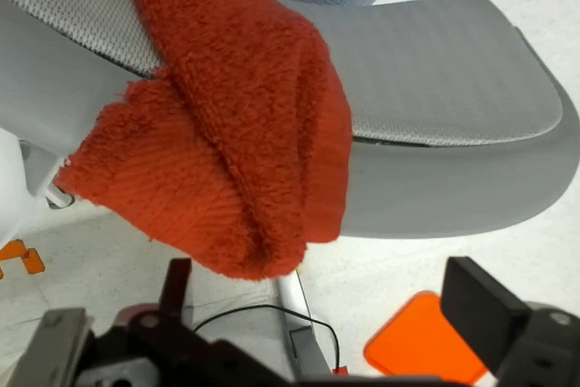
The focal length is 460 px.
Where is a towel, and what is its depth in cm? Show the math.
Position in the image: (211, 158)
Edges: (129, 84), (347, 181)
Apparent span = sqrt((347 - 129)^2 + (181 - 84)^2) = 239 px
True span ≈ 10.0 cm
Distance from the camera = focal length * true span / apparent span = 460 * 10.0 / 239 = 19.2 cm
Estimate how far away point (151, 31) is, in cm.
20.4
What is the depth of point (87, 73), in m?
0.19
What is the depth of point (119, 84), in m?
0.19
